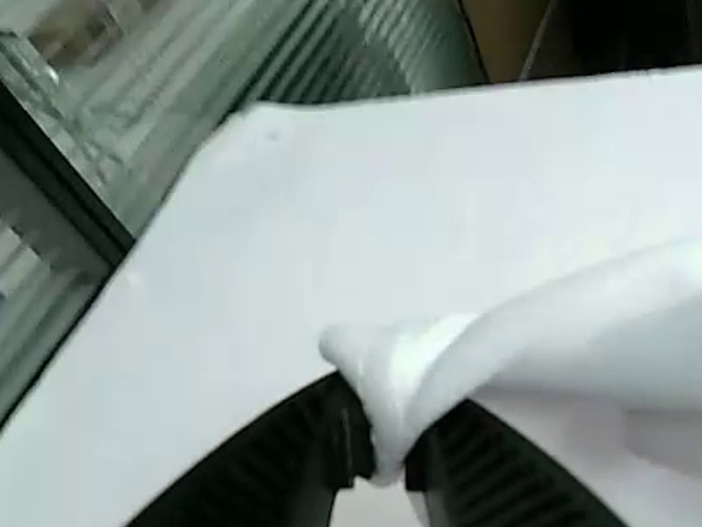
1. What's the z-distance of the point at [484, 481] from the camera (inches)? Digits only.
4.0
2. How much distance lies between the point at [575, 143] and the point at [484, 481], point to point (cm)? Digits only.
47.8
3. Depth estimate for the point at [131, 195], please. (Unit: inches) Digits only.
32.6
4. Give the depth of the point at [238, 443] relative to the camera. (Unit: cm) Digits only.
11.0
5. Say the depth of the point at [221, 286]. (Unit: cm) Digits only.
59.1
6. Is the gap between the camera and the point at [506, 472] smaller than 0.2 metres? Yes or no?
Yes.
